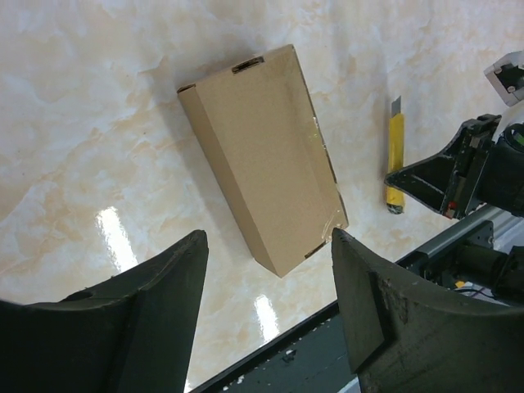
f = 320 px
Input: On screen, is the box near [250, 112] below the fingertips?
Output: No.
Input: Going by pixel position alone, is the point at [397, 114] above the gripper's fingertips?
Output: Yes.
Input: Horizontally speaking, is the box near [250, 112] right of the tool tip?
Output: no
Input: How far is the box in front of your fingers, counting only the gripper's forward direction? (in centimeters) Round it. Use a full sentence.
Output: For the fingertips to be even with the box, the arm must advance 13cm.
